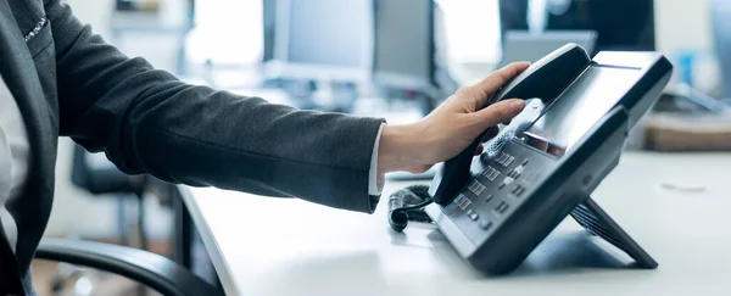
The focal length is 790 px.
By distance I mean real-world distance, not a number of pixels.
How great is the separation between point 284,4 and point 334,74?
48 cm

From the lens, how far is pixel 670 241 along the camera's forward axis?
2.48 feet

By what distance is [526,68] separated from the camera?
0.75 metres

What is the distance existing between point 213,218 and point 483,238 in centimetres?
37

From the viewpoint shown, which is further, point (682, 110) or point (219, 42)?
point (219, 42)

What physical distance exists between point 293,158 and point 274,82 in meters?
2.69

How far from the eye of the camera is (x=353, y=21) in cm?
217

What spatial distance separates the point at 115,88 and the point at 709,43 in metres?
2.91

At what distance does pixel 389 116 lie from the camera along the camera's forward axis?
2080mm

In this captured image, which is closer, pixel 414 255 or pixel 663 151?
pixel 414 255

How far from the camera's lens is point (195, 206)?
962 mm

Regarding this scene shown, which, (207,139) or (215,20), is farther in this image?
(215,20)

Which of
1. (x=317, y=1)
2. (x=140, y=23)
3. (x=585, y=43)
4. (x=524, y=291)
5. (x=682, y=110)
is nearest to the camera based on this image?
(x=524, y=291)

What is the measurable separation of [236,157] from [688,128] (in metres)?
1.10

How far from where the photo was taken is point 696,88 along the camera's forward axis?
276 cm

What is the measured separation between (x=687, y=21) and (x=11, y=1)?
3.14 m

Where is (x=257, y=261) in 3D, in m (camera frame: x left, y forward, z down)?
(0.09, 0.67, 0.10)

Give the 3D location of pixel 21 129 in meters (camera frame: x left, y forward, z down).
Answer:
(0.32, 0.73, -0.02)

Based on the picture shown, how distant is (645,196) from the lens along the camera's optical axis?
3.43 ft

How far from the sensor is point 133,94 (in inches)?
34.5

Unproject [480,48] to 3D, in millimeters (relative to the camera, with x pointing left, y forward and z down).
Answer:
(-362, 2500, -314)

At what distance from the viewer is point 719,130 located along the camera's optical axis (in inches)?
62.0

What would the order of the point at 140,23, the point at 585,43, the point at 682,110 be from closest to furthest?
the point at 585,43 → the point at 682,110 → the point at 140,23
